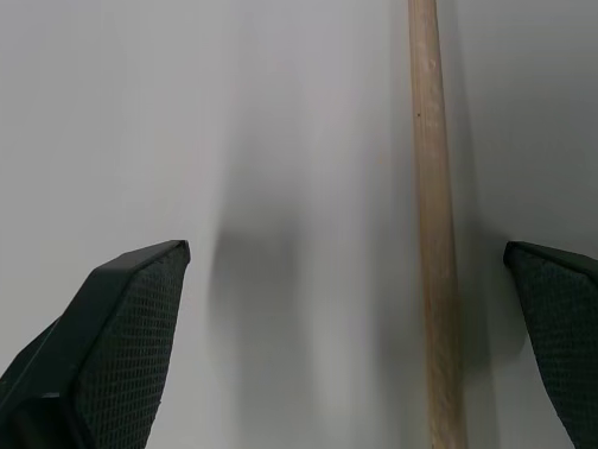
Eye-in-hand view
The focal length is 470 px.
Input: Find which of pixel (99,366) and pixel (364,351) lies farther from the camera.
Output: pixel (364,351)
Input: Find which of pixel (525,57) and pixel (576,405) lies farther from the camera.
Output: pixel (525,57)
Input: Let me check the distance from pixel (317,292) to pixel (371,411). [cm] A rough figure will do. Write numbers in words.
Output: three centimetres
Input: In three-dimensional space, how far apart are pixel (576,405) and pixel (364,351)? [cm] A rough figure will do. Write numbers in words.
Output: four centimetres
